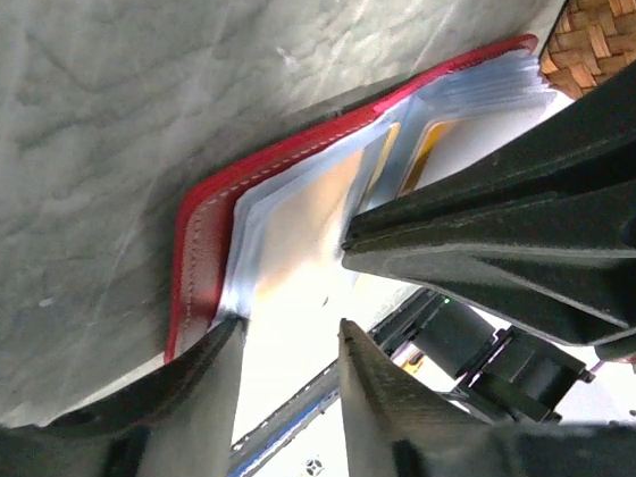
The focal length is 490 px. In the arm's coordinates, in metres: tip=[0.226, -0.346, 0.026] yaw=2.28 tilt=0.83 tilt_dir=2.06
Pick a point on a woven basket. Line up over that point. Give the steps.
Woven basket: pixel (612, 25)
Going straight down, the gripper lands at: (263, 304)
Offset right in the picture ≈ 0.163 m
Offset up in the picture ≈ 0.026 m
Picture right, in the arm's axes = (cos(yaw), sin(yaw)) = (cos(2.28), sin(2.28)) = (-0.651, 0.759)
Picture up, in the arm's axes = (-sin(yaw), cos(yaw)) = (-0.759, -0.651)
Move = offset right × picture right + offset up × picture up = 0.163 × (-0.651, 0.759) + 0.026 × (-0.759, -0.651) = (-0.126, 0.107) m
New position = tip + move = (0.226, -0.346) + (-0.126, 0.107) = (0.100, -0.239) m
Distance to move = √((-0.126)² + 0.107²) = 0.165 m
Lined up to begin with (within 0.02 m)? 0.165 ≥ 0.02, so no
